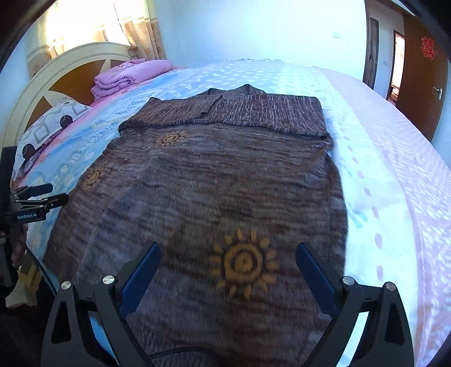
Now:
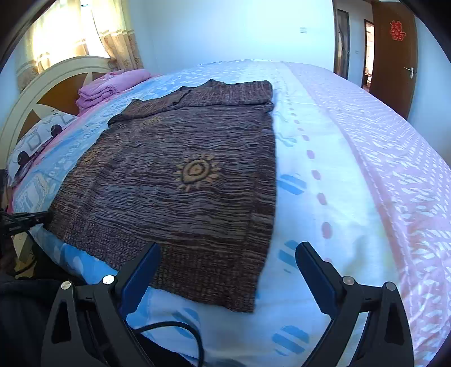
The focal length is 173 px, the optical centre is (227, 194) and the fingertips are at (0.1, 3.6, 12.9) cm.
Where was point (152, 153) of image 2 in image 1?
[174, 210]
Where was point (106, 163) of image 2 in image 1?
[111, 205]
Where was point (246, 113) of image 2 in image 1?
[302, 152]
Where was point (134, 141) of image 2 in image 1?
[148, 175]
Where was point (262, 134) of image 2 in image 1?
[331, 206]
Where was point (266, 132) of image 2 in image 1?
[336, 203]
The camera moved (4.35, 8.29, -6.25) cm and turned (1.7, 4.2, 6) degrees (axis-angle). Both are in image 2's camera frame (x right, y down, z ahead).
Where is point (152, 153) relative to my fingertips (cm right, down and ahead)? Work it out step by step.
Same point in image 1: (174, 210)
Lens distortion: small
With the camera's turn undone = (174, 210) rotated by (-1.7, -4.2, -6) degrees = (162, 222)
Shift in y = 222 − 153 = 69 px
Pixels from centre = 222 − 194 = 28 px
Depth = (focal length × move down − pixels from centre × move ahead) / shift = (173 × 8.29 − 28 × (-6.25)) / 69 = (1434.17 − (-175)) / 69 = 1609.17 / 69 = 23.3 cm
Right of the camera ≈ -11.0 cm
Down from the camera ≈ -6.0 cm
From the fingertips = (right, down, depth) − fingertips = (-11.0, -6.0, 23.3) − (0.1, 3.6, 12.9) = (-11.1, -9.6, 10.4) cm
Between the fingers? no
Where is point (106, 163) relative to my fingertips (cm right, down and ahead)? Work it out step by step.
Same point in image 1: (111, 205)
Lens distortion: too large to triangulate
Depth ≈ 22.3 cm
Right of the camera ≈ -19.0 cm
Down from the camera ≈ -5.0 cm
From the fingertips = (right, down, depth) − fingertips = (-19.0, -5.0, 22.3) − (0.1, 3.6, 12.9) = (-19.1, -8.6, 9.4) cm
Between the fingers? no
